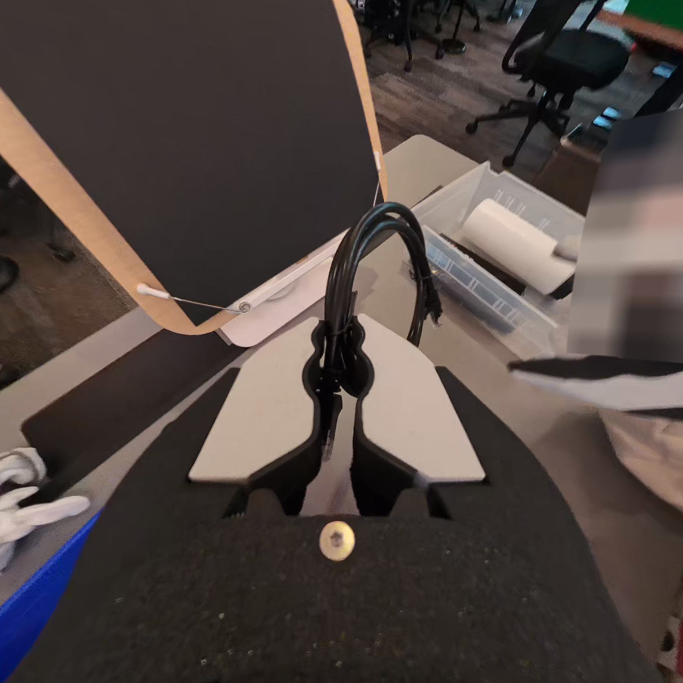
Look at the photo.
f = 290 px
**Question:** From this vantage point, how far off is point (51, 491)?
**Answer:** 33.7 centimeters

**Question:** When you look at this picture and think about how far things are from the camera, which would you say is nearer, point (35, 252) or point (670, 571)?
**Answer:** point (670, 571)

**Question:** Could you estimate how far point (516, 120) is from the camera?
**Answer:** 206.0 centimeters

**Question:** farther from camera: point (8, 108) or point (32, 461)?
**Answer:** point (32, 461)

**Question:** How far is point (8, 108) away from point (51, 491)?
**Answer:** 38.2 centimeters

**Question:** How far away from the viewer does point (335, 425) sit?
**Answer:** 13.9 centimeters

